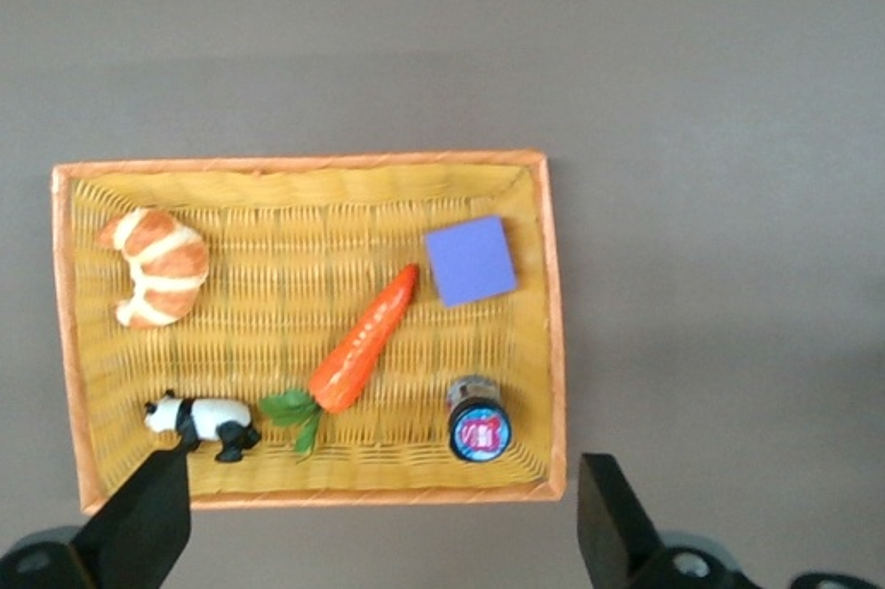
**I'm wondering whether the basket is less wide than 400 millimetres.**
Yes.

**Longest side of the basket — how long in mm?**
Roughly 397 millimetres.

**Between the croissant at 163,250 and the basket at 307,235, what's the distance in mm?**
Roughly 119 millimetres in a straight line.

